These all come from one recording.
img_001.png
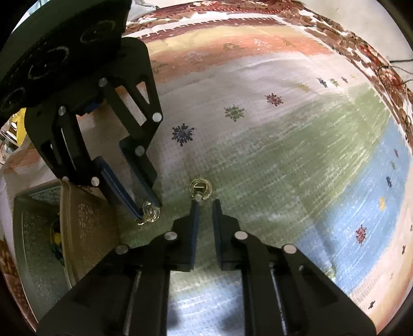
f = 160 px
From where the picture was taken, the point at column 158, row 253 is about 6.5 centimeters away.
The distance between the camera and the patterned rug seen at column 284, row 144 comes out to 13.9 centimeters.
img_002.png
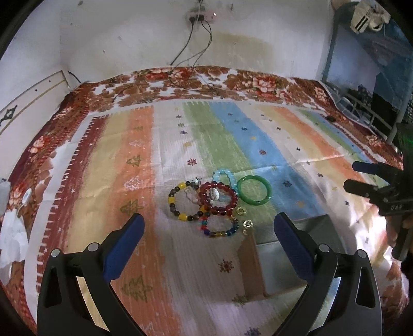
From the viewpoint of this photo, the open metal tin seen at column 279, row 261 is 20.2 centimeters away.
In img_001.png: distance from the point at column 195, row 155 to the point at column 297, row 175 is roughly 9.5 centimeters
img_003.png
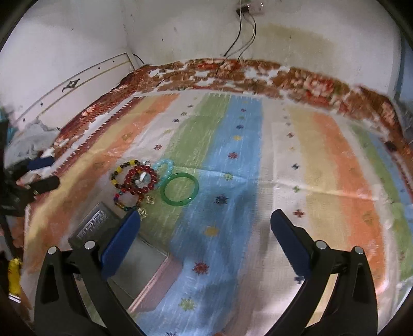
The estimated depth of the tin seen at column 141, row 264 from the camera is 13.5 centimeters.
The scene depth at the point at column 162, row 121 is 47.3 centimeters.
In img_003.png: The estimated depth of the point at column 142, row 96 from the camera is 67.8 centimeters.
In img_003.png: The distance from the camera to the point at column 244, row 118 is 45.4 centimeters.
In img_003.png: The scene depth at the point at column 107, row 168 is 34.4 centimeters.
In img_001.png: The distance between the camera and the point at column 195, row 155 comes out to 14.0 centimeters.
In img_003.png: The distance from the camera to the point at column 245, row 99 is 55.3 centimeters.
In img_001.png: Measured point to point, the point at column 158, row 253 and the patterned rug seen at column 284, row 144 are 13.8 centimeters apart.
